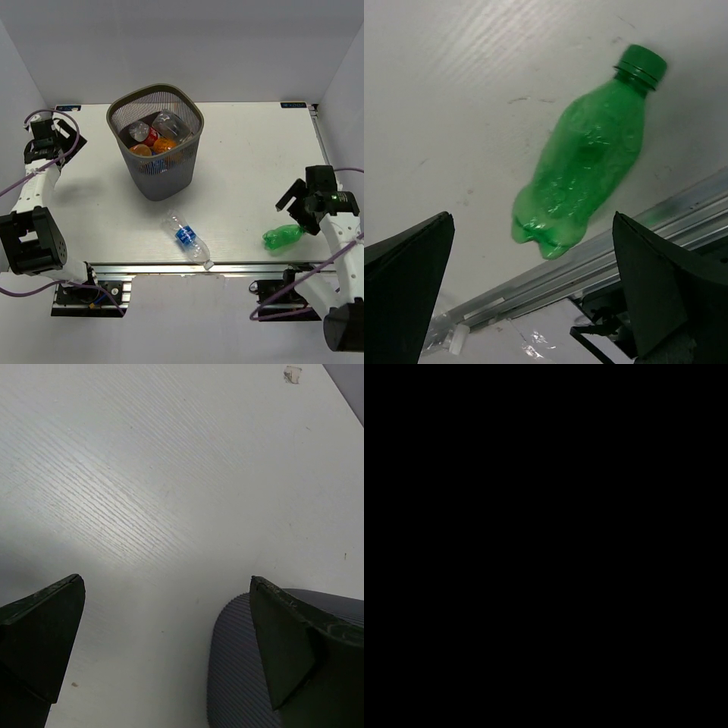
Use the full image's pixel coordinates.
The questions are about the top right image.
Prompt: In gripper-forward terms, how far away is the green bottle seen at (586,162) from the tips, in centimetres? Leave out the unit.
Response: 5.3

Prompt: With respect to the gripper, is the green bottle seen at (586,162) located on the left or on the right?
Response: right

